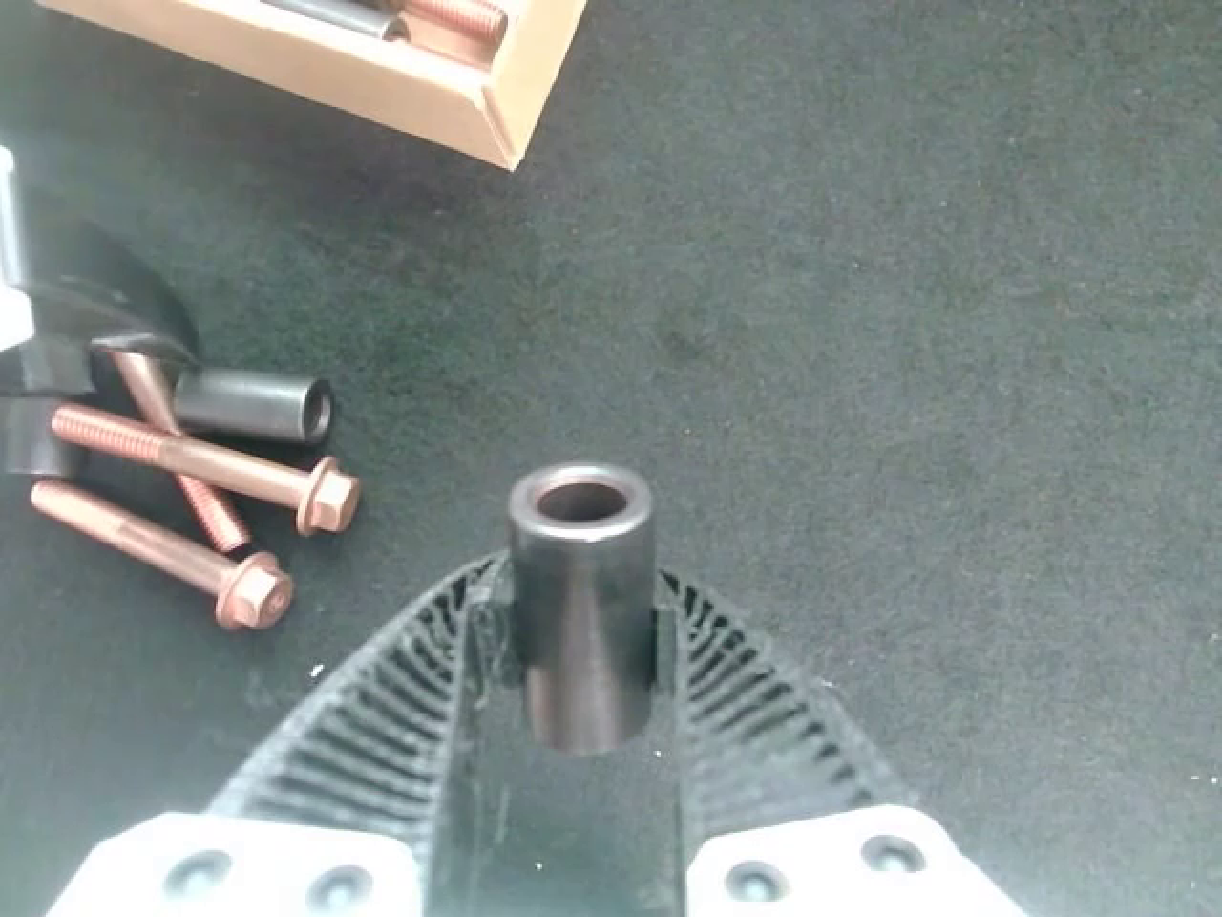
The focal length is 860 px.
To fit around the dark sleeve at pixel <577, 575>, the fingers should spread 2.0 cm.
The estimated length of the dark sleeve at pixel <577, 575> is 4.2 cm.
The dark sleeve at pixel <577, 575> appears at a camera distance of 11.4 cm.
